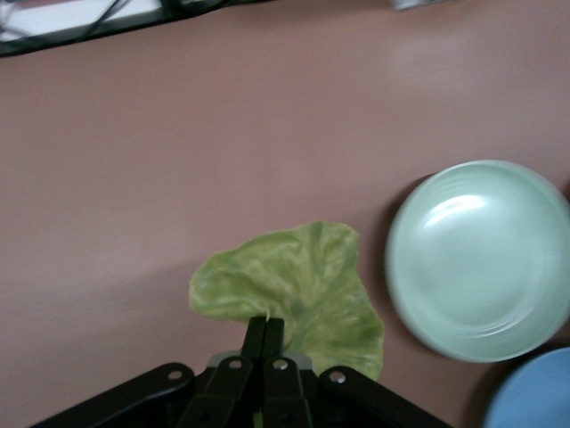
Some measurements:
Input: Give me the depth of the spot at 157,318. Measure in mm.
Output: 337 millimeters.
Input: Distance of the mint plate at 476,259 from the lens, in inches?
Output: 14.2 inches from the camera.
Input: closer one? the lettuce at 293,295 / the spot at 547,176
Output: The lettuce at 293,295, by the look of it.
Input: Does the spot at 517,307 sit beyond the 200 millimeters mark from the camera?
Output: yes
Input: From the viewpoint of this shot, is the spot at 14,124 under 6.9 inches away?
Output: no
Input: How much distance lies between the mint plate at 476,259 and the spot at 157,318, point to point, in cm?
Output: They're about 33.2 centimeters apart.
